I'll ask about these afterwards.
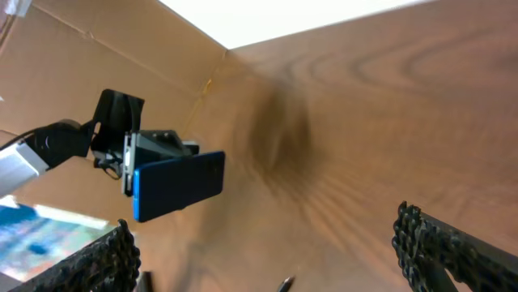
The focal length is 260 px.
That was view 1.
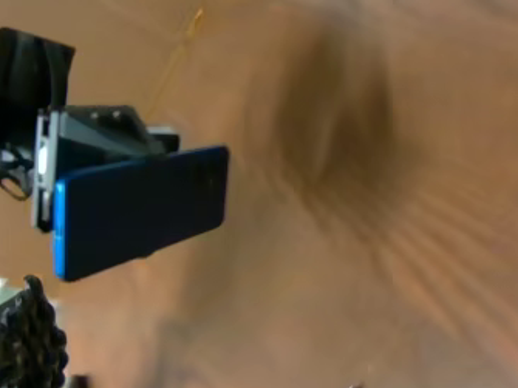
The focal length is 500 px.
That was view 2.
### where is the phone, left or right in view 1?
left

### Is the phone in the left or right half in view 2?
left

